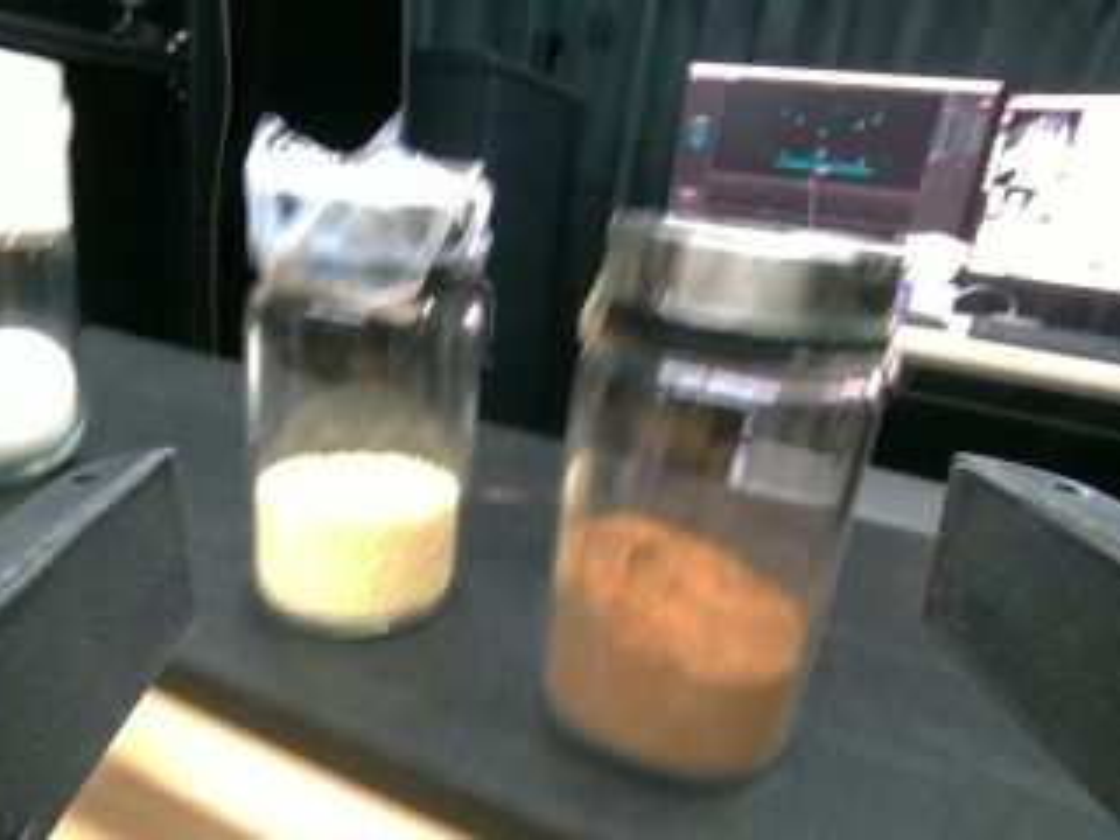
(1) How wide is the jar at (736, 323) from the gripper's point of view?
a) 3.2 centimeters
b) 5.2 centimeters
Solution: b
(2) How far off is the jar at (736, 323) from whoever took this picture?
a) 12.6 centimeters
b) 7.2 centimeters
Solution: a
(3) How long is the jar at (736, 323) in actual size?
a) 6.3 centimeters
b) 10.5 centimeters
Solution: b
